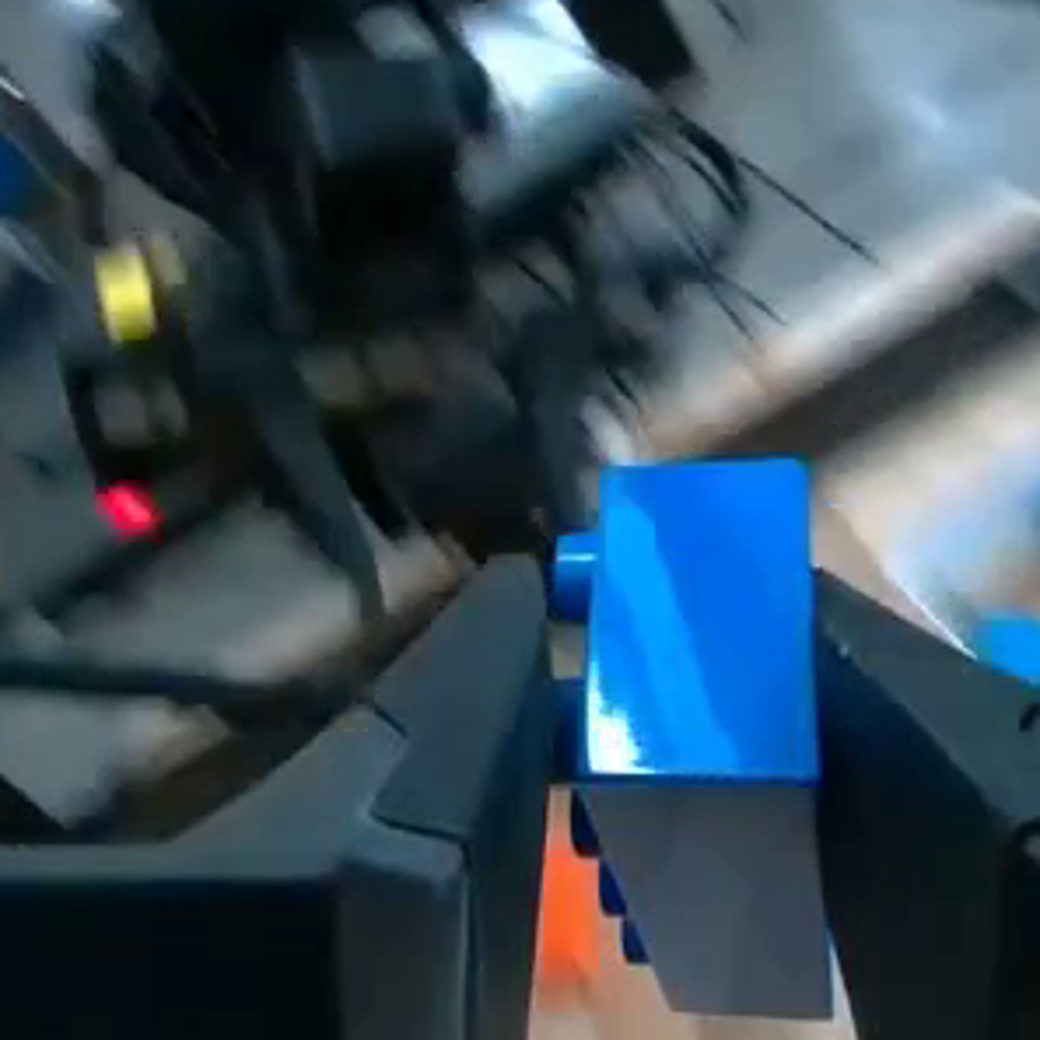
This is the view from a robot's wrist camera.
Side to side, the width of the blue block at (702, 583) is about 0.7 inches.
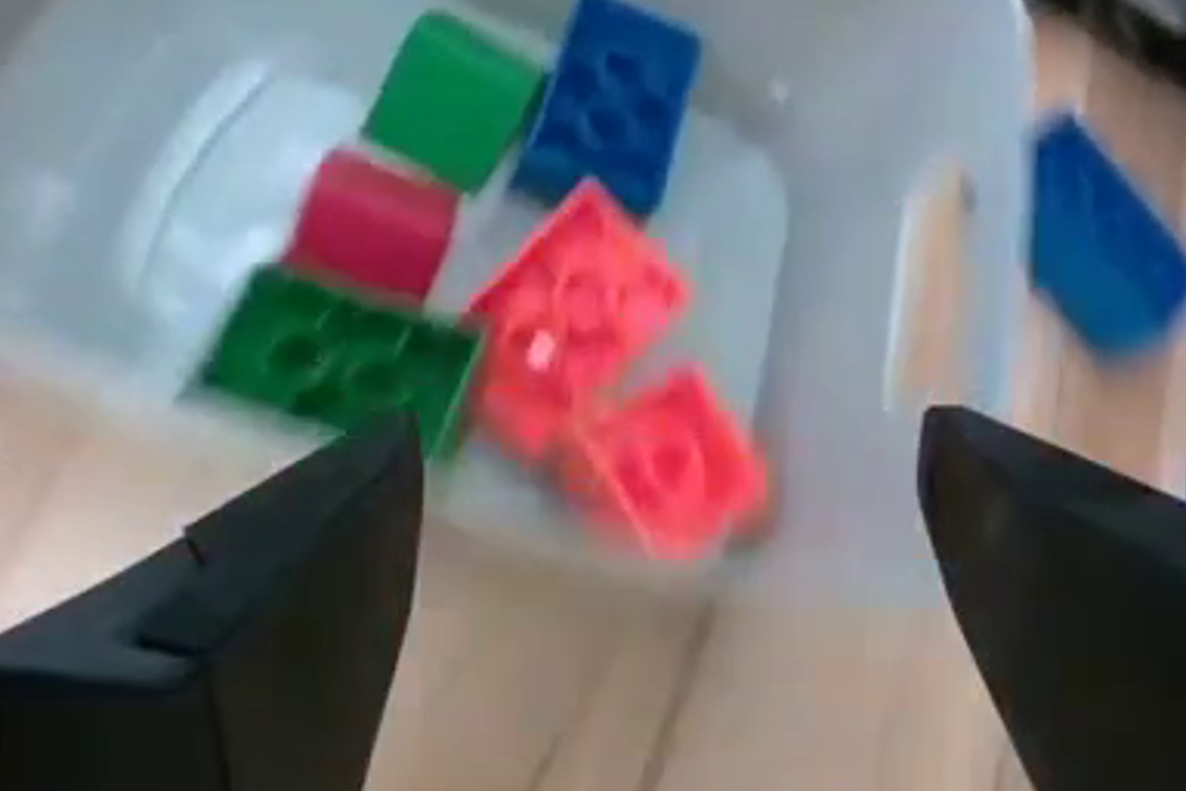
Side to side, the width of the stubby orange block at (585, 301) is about 1.2 inches.
